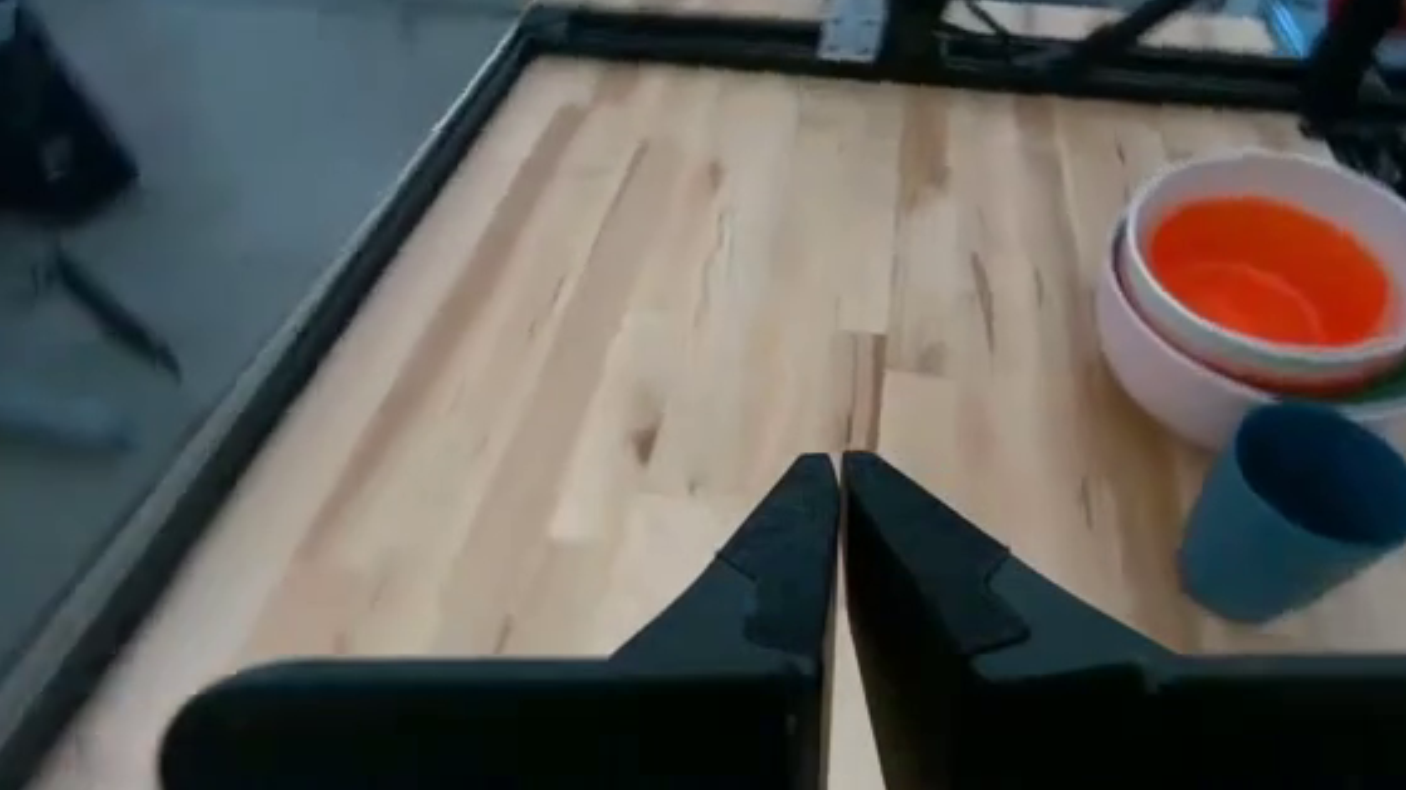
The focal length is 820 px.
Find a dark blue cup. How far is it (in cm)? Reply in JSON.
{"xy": [1321, 509], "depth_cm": 39.0}
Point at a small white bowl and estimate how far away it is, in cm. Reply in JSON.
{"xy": [1294, 179], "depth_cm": 45.9}
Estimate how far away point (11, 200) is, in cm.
201.1
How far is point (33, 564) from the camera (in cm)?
147.4
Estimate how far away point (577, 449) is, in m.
0.484
